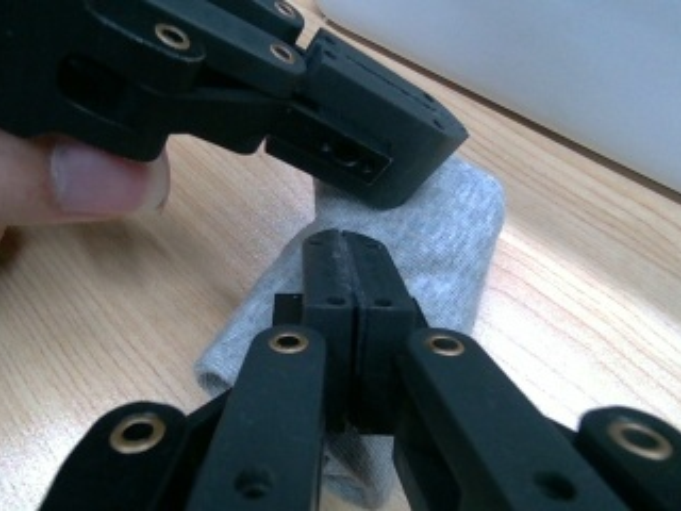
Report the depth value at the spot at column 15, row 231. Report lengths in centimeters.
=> 14.1 centimetres
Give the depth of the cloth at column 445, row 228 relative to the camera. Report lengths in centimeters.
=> 9.8 centimetres
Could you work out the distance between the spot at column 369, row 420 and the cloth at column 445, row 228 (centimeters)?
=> 4.2 centimetres
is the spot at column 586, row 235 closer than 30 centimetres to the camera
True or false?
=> True
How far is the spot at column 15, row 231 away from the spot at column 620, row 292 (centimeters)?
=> 18.5 centimetres
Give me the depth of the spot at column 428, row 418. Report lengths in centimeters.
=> 6.3 centimetres
